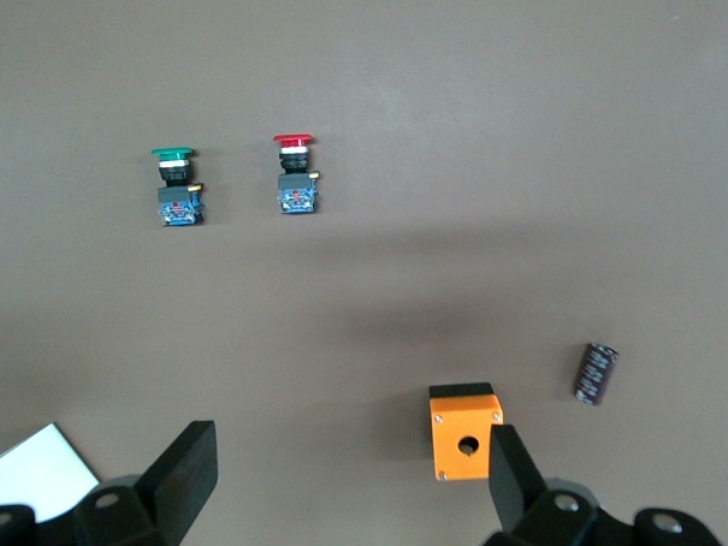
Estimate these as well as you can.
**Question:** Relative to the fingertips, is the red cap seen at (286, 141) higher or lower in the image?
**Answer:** Higher.

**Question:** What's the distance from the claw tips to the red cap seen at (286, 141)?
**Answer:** ~35.7 cm.

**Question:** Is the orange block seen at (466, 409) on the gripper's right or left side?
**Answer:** Right.

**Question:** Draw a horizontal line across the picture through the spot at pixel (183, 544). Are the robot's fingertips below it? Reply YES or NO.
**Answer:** NO.

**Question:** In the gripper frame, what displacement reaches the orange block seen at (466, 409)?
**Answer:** 9.4 cm right; 12.3 cm down; 30.0 cm forward.

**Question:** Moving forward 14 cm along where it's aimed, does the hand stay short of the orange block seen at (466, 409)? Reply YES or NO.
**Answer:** YES.

